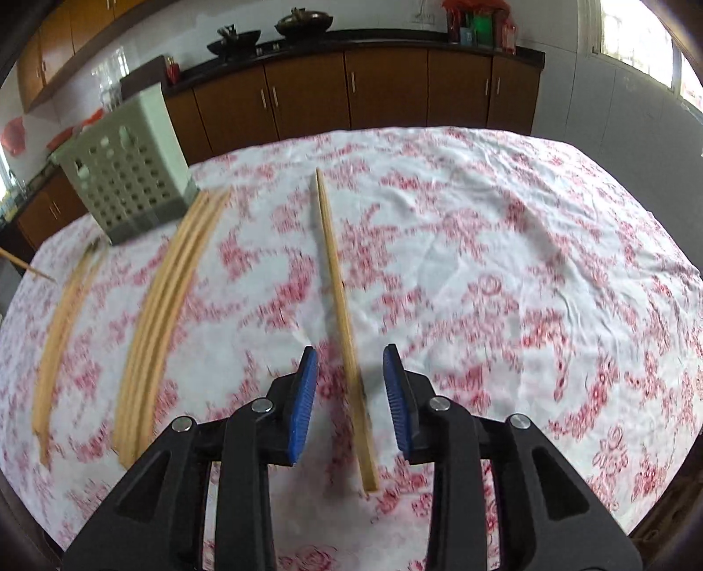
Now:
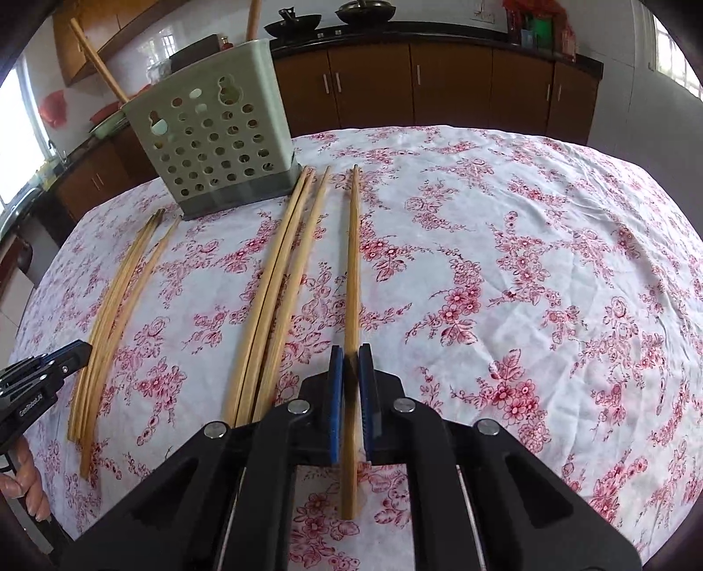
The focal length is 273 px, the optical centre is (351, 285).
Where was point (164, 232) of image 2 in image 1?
[97, 258]
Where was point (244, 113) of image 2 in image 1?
[141, 154]
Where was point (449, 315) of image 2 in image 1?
[277, 306]
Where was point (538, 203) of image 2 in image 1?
[410, 191]
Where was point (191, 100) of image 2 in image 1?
[102, 147]
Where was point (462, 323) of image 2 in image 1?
[287, 312]
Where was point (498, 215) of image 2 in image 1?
[357, 210]
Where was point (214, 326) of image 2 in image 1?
[121, 329]
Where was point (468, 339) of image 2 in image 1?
[289, 326]
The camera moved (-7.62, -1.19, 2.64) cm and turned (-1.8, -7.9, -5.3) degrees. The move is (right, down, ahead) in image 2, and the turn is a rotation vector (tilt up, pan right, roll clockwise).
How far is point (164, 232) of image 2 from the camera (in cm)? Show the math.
Same point in image 1: (97, 258)
Lens distortion: too large to triangulate
Depth by eye ≈ 23.6 cm
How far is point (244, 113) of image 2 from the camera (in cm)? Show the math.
Same point in image 1: (141, 154)
Lens distortion: too large to triangulate
Depth by eye ≈ 16.8 cm
